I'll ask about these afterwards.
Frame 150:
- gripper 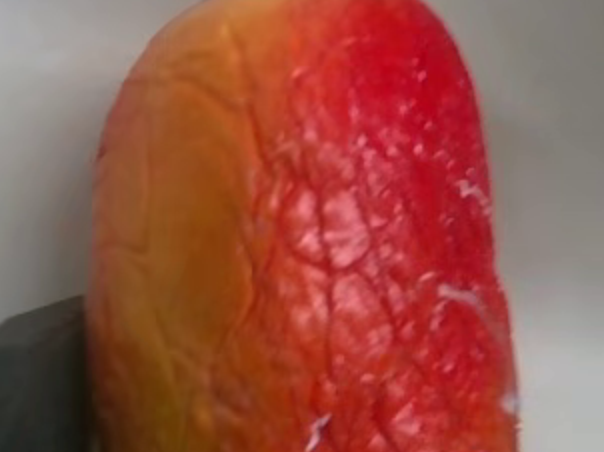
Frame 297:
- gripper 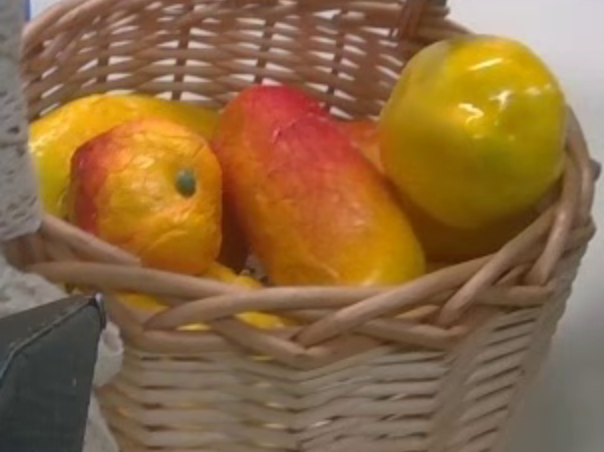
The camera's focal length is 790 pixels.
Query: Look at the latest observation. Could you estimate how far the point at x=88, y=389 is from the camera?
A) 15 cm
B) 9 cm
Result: B) 9 cm
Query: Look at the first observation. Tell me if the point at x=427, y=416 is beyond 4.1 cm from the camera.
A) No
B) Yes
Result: B) Yes
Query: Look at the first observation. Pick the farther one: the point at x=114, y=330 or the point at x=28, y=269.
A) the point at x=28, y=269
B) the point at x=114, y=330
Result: A) the point at x=28, y=269
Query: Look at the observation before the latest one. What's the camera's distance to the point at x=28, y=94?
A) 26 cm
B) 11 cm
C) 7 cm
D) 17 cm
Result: B) 11 cm
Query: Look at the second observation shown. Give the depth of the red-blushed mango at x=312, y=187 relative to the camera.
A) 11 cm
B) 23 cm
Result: B) 23 cm
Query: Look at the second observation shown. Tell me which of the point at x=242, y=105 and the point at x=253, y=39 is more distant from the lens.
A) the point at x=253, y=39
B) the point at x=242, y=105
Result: A) the point at x=253, y=39
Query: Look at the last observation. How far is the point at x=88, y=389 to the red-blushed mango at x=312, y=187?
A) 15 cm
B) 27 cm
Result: A) 15 cm
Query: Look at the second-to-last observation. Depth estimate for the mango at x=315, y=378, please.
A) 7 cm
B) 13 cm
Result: A) 7 cm
